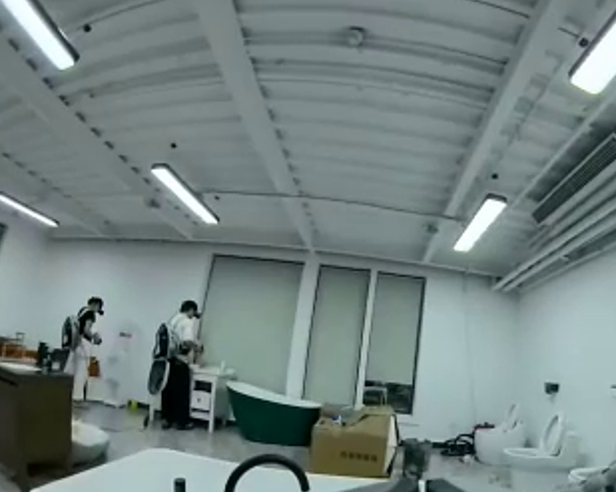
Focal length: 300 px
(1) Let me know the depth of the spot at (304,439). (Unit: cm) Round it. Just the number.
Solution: 333
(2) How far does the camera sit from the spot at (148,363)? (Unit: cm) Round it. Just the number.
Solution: 467
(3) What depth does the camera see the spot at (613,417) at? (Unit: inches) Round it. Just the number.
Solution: 54
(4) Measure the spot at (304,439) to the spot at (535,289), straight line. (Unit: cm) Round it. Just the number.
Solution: 387
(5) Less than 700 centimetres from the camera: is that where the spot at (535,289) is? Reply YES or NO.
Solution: YES.
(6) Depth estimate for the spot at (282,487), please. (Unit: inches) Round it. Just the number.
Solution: 39
